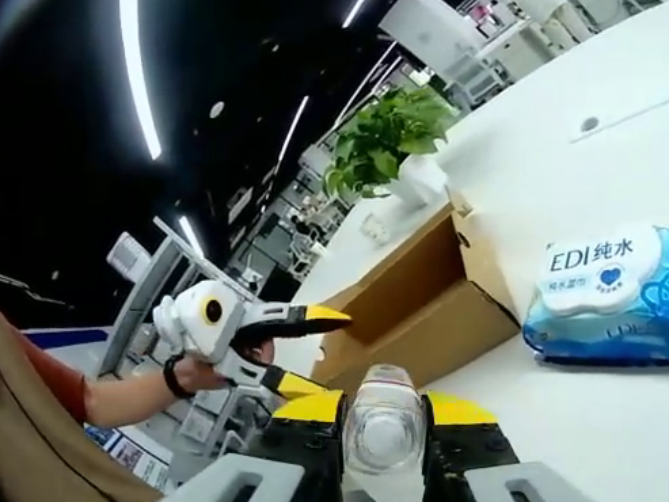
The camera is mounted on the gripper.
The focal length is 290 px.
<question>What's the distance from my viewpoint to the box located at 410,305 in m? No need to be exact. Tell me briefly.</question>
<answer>Close to 0.4 m.</answer>
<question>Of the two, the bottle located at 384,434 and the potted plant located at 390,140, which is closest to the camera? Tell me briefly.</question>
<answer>Closer: the bottle</answer>
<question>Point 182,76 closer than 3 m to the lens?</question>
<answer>yes</answer>
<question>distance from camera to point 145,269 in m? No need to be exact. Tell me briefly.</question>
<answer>About 1.9 m from the camera.</answer>
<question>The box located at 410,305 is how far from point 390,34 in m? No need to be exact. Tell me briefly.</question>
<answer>That's roughly 5.7 m.</answer>
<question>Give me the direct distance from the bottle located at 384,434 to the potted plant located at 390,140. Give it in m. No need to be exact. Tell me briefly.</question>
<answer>It's about 0.7 m.</answer>
